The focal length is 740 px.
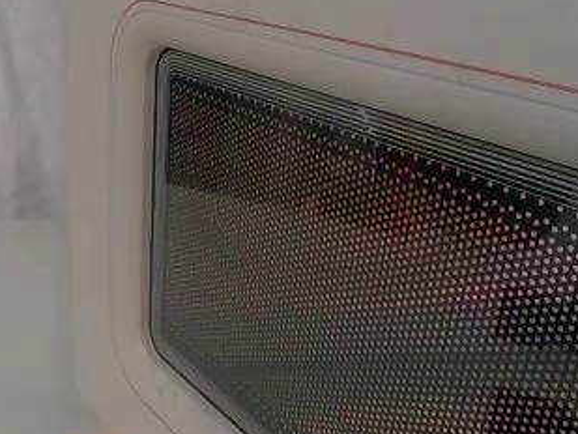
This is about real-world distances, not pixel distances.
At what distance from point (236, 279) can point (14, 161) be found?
477mm

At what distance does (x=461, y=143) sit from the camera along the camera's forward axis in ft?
0.563

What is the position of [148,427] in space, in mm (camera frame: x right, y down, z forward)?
(-61, 91, 316)

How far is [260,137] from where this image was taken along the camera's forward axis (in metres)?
0.225

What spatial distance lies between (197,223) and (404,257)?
9.6cm

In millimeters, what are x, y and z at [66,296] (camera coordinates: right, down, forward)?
(-154, 55, 497)

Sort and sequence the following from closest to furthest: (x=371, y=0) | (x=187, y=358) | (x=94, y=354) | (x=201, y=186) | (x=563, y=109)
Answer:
(x=563, y=109)
(x=371, y=0)
(x=201, y=186)
(x=187, y=358)
(x=94, y=354)

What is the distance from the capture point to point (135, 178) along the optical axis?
11.23 inches

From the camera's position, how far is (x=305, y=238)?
22.3 cm

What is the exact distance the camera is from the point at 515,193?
166mm

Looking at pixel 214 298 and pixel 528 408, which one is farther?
pixel 214 298

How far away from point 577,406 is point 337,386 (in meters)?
0.074

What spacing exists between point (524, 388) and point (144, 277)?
16.5 centimetres

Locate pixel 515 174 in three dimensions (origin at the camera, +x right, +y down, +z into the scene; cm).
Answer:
(4.7, -0.9, 16.5)

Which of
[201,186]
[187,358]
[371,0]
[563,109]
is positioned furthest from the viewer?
[187,358]

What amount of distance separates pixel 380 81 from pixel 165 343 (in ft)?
0.523

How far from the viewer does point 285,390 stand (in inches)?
9.69

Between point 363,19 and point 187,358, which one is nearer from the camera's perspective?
point 363,19

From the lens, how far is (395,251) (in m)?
0.194

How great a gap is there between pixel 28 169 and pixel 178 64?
1.528ft

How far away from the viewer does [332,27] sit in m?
0.187

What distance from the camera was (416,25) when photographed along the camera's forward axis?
0.170 meters

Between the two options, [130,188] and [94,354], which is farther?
[94,354]
